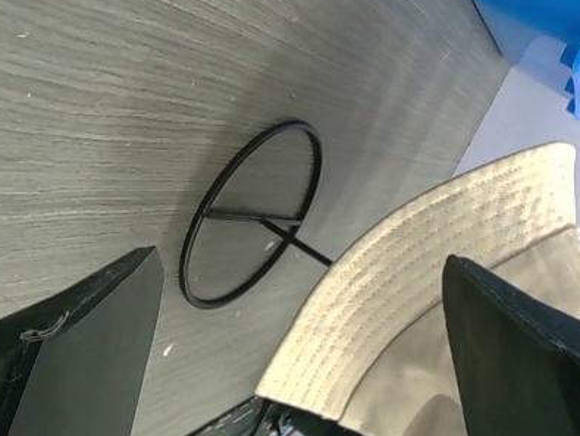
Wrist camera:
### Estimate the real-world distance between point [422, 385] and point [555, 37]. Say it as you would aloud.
thirty-one centimetres

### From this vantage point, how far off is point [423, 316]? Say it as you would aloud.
twenty-eight centimetres

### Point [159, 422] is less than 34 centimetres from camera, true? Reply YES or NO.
NO

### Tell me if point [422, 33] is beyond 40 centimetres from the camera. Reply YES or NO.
YES

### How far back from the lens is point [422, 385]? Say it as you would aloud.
twenty-eight centimetres

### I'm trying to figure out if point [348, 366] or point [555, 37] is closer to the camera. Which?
point [348, 366]

